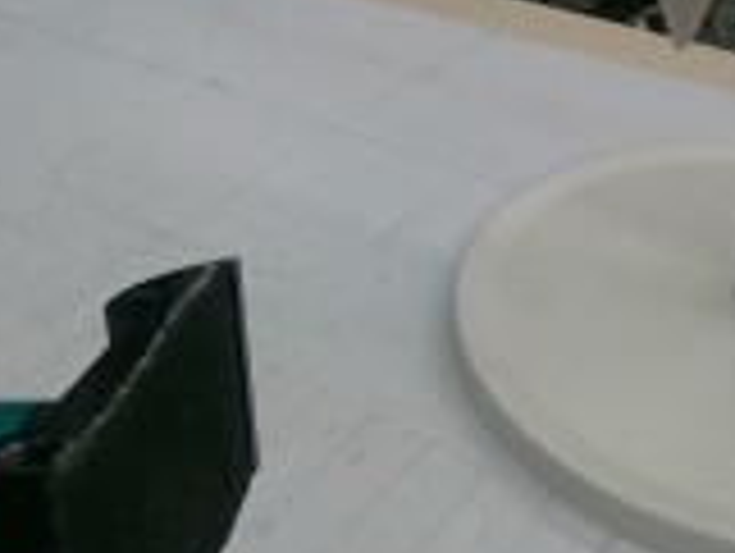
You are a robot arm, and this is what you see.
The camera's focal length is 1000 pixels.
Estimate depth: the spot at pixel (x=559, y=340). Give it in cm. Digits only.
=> 29.8
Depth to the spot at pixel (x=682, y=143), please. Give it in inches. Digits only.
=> 15.3
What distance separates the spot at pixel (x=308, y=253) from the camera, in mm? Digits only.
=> 360
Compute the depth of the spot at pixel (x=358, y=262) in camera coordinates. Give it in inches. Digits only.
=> 14.0
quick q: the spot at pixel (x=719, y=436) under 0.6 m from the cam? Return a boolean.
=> true
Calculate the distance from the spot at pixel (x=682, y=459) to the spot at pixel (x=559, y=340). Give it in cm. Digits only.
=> 5.7
